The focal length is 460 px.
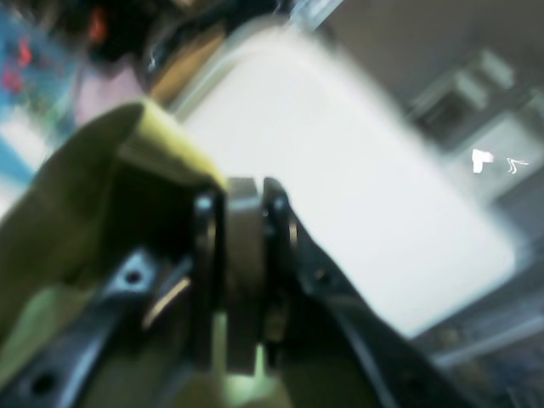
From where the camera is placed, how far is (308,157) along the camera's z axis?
0.56m

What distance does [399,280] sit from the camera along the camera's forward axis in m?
0.75

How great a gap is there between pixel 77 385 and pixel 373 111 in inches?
20.96

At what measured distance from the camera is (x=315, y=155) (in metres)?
0.56

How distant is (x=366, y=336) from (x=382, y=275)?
2.244 ft

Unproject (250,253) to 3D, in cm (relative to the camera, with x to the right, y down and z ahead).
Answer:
(-0.5, 1.1, 9.7)

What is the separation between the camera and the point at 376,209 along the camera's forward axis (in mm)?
644

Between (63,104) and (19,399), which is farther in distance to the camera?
(63,104)

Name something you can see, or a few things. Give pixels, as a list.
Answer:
- t-shirt (70, 215)

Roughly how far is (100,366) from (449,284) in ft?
2.63

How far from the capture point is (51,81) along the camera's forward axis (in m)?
0.92

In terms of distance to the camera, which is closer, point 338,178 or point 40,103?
point 338,178

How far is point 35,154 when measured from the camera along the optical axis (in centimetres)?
72.7

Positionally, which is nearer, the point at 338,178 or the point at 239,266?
the point at 239,266

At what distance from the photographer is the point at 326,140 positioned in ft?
1.82

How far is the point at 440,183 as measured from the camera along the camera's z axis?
0.65m

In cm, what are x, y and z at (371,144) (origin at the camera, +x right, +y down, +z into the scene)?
(11.8, -7.0, 57.7)
